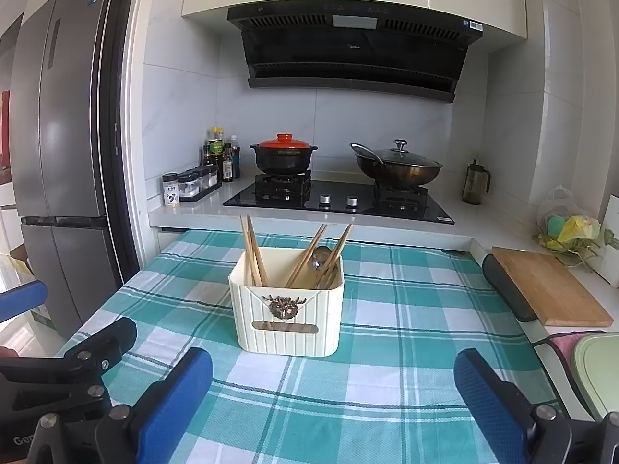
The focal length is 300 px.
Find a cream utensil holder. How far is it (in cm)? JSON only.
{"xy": [295, 320], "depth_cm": 40.7}
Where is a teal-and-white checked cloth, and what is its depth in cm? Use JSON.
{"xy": [360, 448], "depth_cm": 30.4}
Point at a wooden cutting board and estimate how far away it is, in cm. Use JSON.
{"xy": [559, 301], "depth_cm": 45.8}
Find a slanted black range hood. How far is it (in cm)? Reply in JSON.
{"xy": [325, 43], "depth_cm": 91.0}
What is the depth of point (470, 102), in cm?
111.2
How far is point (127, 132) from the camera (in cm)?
65.8
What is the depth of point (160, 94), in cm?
76.0
